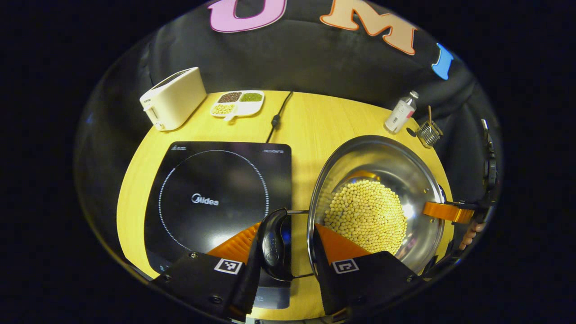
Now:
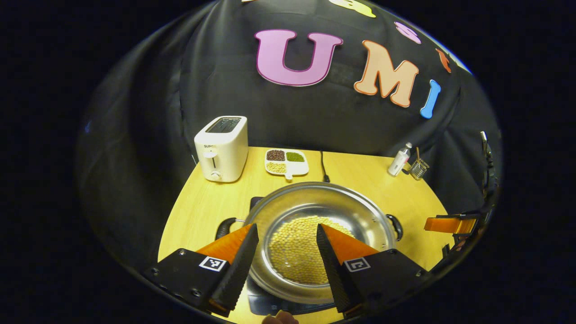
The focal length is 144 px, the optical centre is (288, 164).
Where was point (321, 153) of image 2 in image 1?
[291, 93]
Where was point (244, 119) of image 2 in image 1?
[192, 69]
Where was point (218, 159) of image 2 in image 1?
[155, 110]
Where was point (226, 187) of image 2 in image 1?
[170, 135]
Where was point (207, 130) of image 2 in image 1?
[155, 87]
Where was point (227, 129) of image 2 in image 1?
[168, 82]
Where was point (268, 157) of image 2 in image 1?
[220, 100]
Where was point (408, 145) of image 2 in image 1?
[414, 94]
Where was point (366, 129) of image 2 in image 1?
[353, 66]
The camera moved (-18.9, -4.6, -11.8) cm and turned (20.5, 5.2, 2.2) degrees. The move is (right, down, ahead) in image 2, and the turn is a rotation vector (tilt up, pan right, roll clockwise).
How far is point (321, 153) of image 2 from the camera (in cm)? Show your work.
Match in image 1: (291, 93)
Lens distortion: too large to triangulate
Depth by eye ≈ 60.9 cm
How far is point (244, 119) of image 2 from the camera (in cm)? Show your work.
Match in image 1: (192, 69)
Lens distortion: too large to triangulate
Depth by eye ≈ 47.0 cm
